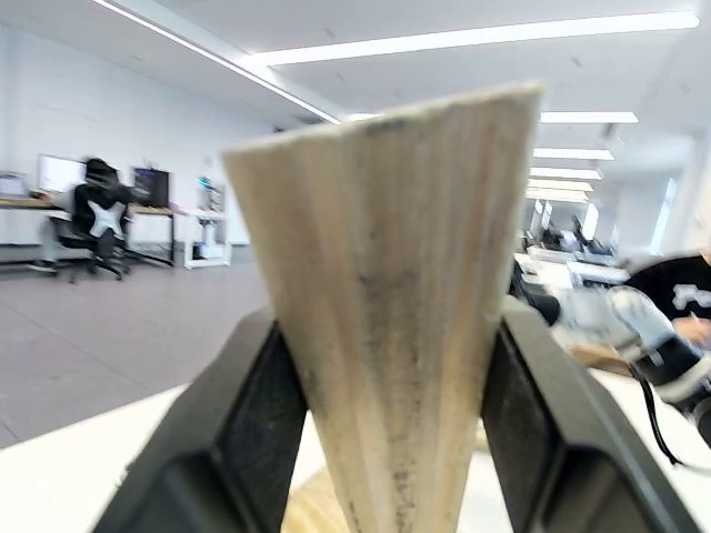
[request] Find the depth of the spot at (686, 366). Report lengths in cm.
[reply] 32.1
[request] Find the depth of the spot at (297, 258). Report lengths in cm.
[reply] 6.1
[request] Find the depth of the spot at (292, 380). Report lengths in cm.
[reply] 7.5
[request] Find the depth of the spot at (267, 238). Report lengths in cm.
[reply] 6.2
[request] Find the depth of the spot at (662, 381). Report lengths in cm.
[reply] 33.3
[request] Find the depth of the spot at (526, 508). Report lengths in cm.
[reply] 6.2
